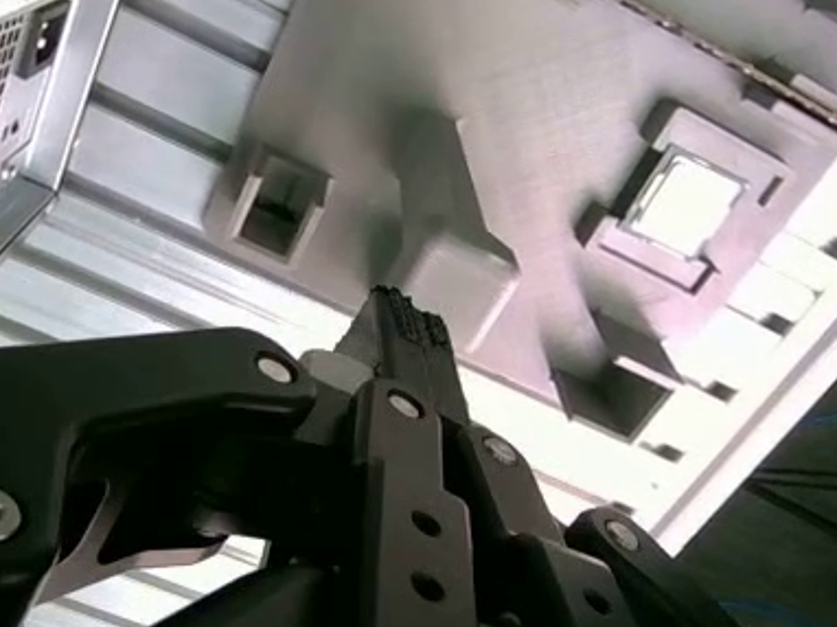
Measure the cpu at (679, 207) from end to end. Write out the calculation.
Actual size ≈ 3.5 cm
Endpoints: (659, 244), (706, 162)
Size in pixels = sqrt((706 - 659)^2 + (244 - 162)^2) = 95 px
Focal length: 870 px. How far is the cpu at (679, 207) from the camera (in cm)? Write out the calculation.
Distance = focal length * actual size / size in pixels = 870 * 3.5 / 95 = 32.1 cm
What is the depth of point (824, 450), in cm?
139.6
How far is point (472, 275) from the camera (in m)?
0.225
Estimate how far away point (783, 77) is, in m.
0.321
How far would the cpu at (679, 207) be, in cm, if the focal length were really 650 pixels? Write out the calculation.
Distance = focal length * actual size / size in pixels = 650 * 3.5 / 95 = 23.9 cm
